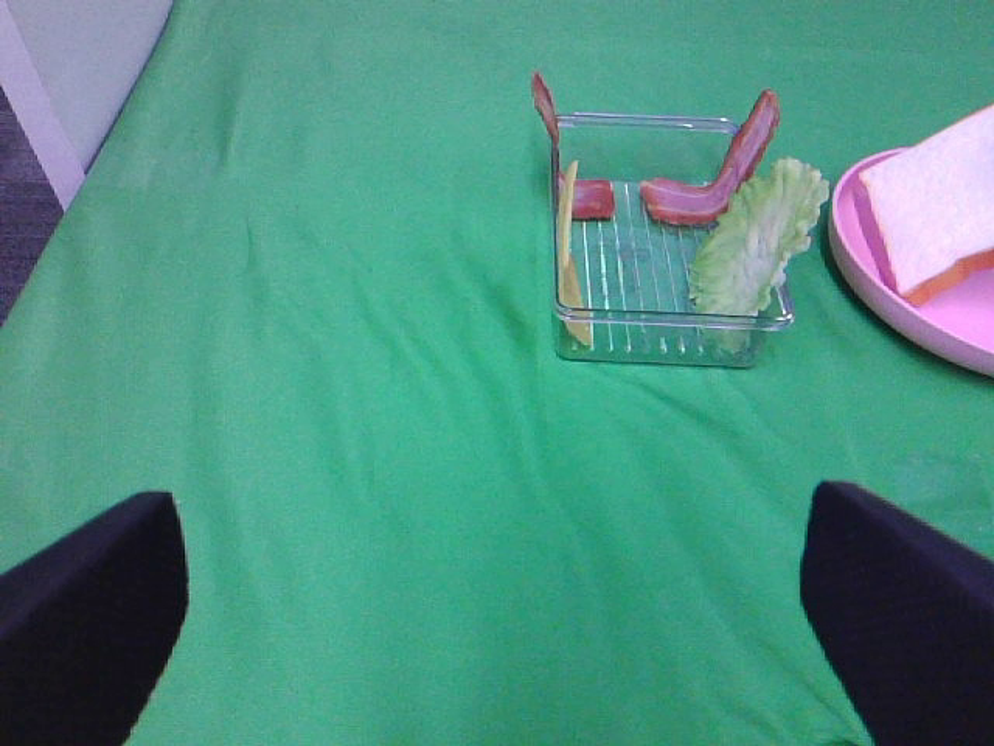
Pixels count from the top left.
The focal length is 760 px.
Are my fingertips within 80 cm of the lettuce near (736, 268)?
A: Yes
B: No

A

